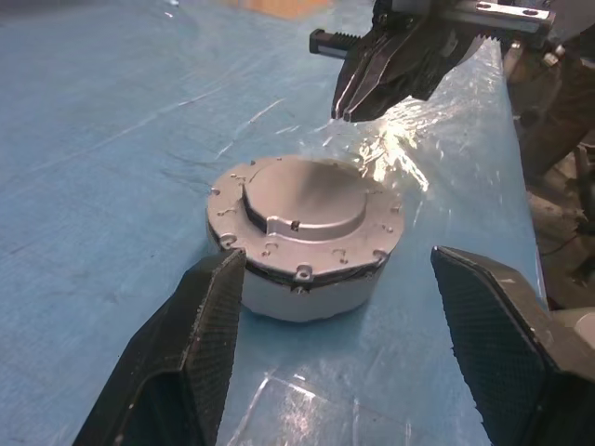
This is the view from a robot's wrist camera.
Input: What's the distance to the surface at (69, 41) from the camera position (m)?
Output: The surface at (69, 41) sits about 0.397 metres away.
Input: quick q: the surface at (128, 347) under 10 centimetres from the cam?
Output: yes
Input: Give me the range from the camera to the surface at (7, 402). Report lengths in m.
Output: It's about 0.132 metres away.
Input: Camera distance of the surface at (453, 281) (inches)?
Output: It's roughly 3.5 inches from the lens.
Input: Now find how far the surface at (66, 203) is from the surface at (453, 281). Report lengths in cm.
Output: Around 21.5 centimetres.
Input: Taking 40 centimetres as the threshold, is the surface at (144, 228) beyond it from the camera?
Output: no
